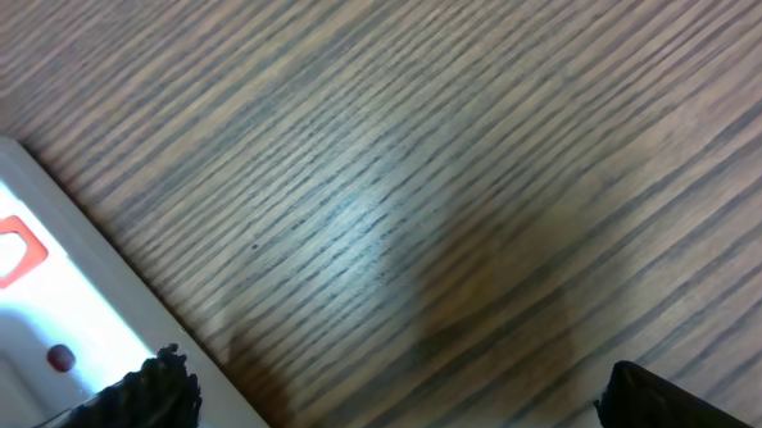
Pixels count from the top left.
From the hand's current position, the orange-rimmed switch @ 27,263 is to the left.
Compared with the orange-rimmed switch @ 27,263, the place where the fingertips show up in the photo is lower.
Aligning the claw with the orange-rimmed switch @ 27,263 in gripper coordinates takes 9.4 cm to the left and 2.1 cm up.
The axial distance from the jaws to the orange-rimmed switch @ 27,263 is 1.7 cm.
